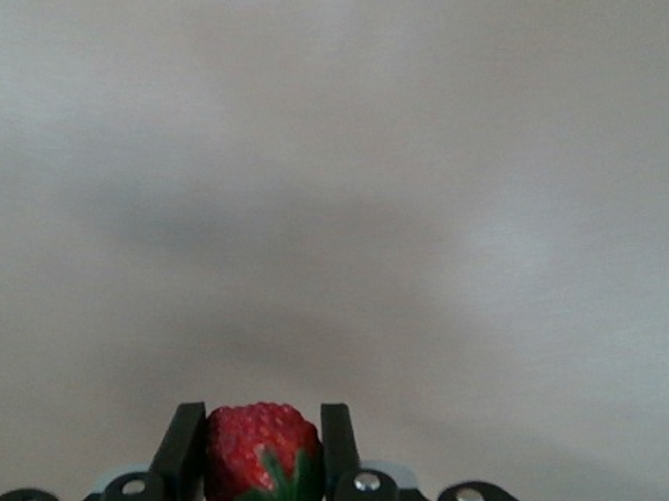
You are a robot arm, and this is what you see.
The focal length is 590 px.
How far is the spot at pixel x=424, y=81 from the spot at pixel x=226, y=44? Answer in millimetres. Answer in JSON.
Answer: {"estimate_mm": 97}
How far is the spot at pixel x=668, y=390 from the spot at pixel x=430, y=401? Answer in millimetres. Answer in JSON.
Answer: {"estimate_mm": 96}
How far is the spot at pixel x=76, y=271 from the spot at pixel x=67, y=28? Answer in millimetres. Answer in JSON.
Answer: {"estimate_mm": 126}
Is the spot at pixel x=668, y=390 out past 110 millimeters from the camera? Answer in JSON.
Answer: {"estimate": true}
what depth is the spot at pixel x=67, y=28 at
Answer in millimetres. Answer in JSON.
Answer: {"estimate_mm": 292}
